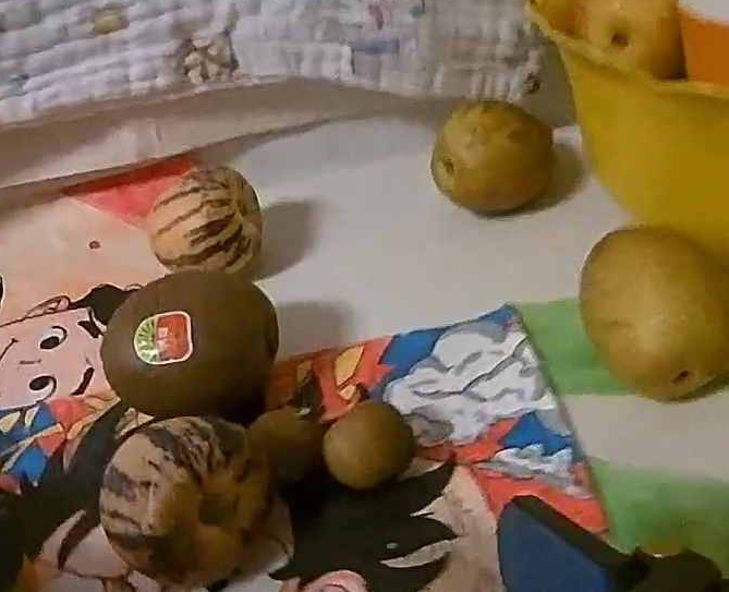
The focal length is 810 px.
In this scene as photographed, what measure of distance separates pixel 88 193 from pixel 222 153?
78 mm

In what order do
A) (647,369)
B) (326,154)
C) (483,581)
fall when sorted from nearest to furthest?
(483,581), (647,369), (326,154)

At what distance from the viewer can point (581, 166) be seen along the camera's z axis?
40.7cm

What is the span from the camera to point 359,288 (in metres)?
0.35

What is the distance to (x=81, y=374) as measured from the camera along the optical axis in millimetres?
332

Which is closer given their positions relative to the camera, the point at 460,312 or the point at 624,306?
the point at 624,306

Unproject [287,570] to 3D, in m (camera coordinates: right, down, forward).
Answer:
(-0.022, 0.084, 0.239)

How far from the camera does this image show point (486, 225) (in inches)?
14.90

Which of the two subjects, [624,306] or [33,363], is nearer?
[624,306]

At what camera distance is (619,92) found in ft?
0.92

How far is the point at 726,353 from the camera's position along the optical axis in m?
0.25

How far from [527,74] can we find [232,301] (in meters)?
0.21

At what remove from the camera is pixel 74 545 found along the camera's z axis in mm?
254

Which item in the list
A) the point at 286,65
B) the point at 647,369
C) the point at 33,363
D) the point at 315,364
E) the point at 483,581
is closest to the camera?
the point at 483,581

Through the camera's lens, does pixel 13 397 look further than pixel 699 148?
Yes

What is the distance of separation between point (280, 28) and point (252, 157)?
0.285 ft

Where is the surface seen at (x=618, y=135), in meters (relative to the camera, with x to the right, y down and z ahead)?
(0.100, -0.062, 0.303)

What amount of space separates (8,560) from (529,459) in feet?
0.59

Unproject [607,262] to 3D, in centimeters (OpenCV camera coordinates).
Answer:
(8.2, -1.1, 26.7)

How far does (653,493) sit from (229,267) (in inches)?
7.92

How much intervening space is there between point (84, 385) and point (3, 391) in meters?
0.04

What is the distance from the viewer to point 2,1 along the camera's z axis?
340 mm

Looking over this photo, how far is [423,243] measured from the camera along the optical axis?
0.37 metres
